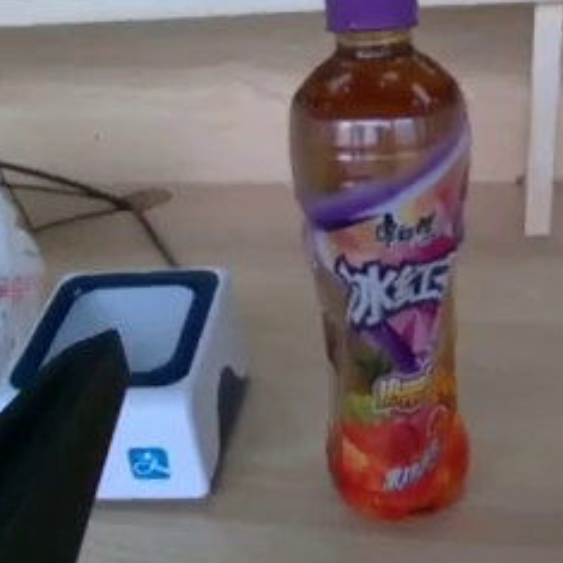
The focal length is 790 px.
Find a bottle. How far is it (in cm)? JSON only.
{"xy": [377, 109], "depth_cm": 25.4}
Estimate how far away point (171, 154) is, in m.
0.703
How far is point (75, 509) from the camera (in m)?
0.100
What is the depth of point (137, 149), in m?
0.707
